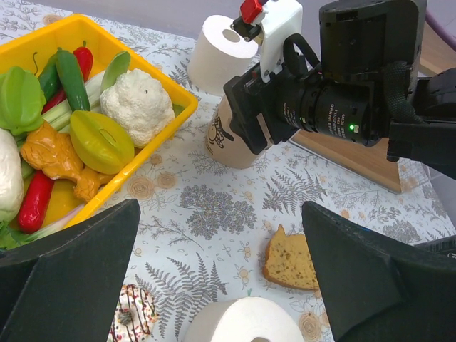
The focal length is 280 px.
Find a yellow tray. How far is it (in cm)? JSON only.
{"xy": [67, 33], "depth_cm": 43.3}
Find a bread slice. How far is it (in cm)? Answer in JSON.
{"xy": [288, 266], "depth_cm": 41.9}
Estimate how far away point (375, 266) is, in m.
0.079
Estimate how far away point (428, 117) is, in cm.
20.4
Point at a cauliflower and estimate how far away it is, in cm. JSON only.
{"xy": [137, 102], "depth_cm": 37.7}
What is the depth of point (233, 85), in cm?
29.0
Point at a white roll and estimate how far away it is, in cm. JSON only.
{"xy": [222, 56], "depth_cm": 48.2}
